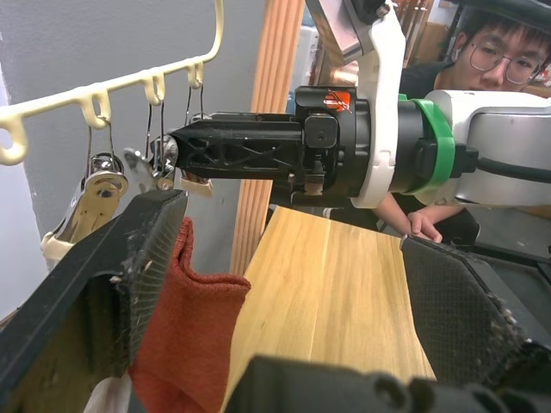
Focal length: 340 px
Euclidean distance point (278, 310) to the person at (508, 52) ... 80.4 cm
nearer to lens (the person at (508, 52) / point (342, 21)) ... point (342, 21)
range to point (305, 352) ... 37.1 cm
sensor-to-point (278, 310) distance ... 42.7 cm
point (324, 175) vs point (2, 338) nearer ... point (2, 338)
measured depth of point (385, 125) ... 14.5 cm
